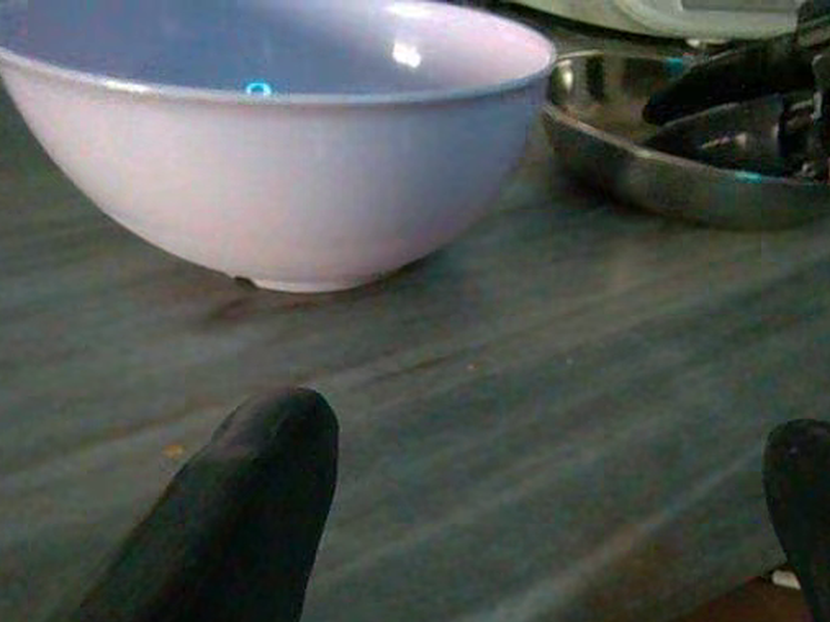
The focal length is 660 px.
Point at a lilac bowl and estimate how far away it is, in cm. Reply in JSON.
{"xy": [270, 146], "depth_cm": 14.6}
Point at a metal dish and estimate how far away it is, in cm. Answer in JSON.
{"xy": [696, 171], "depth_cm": 25.4}
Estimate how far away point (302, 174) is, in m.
0.153
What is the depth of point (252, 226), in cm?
16.3
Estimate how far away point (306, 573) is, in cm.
9.1
